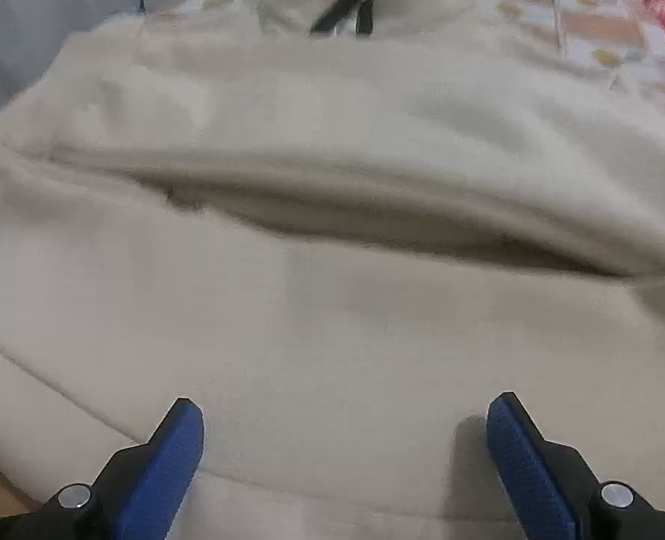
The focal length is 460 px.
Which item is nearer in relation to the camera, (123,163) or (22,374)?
(22,374)

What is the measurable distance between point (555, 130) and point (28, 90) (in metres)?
0.364

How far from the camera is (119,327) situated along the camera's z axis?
144mm

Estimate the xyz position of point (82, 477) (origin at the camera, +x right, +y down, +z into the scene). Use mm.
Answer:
(-69, 56, 103)

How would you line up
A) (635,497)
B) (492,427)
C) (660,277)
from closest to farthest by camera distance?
(635,497), (492,427), (660,277)

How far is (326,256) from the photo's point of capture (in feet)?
0.542

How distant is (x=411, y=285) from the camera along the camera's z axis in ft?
0.512

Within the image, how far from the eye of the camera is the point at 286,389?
0.131 metres

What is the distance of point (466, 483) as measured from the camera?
0.361ft

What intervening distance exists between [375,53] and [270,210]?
150mm

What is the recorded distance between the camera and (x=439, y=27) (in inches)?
11.47

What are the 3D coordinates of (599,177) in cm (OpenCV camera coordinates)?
(11.5, -4.1, 17.3)

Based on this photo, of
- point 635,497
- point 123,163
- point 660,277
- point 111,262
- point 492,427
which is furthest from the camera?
point 123,163

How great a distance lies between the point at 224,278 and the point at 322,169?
51mm

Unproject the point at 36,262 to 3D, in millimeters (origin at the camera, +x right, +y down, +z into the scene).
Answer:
(-129, -5, 171)

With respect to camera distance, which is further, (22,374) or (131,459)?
(22,374)

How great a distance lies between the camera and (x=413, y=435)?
0.121 meters

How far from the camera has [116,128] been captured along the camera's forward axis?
0.218 meters

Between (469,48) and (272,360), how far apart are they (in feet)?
0.827

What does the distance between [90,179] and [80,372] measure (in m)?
0.107

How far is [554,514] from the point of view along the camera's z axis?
69 mm

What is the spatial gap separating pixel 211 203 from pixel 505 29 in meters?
0.264

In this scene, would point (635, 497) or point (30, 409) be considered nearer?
point (635, 497)
